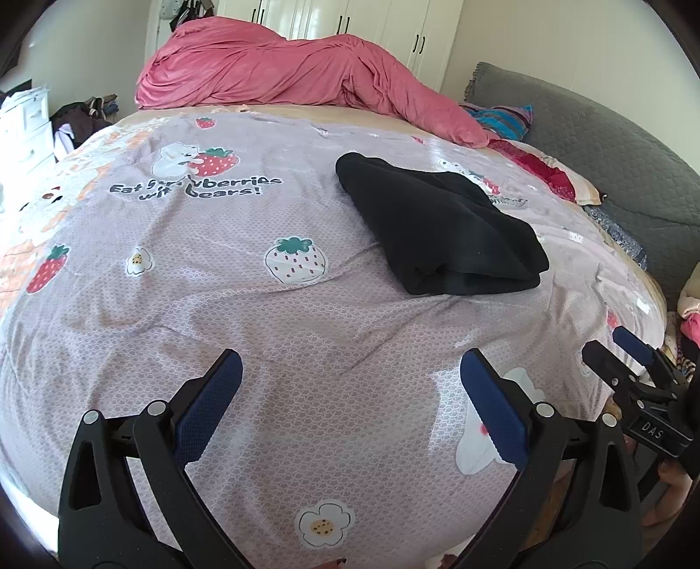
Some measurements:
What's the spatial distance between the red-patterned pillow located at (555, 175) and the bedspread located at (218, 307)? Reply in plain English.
It comes to 51.7 inches.
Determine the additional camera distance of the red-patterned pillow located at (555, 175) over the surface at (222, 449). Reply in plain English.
The red-patterned pillow located at (555, 175) is 30.1 inches farther back.
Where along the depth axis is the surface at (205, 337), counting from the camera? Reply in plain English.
That's 6.2 inches.
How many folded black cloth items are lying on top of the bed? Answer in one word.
One
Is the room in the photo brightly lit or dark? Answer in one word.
Bright
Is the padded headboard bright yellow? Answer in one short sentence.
No, the headboard is grey.
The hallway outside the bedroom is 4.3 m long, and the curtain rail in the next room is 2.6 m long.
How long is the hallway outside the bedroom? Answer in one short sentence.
The hallway is 4.3 m long.
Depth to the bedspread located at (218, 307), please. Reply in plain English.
I'd say 6.9 inches.
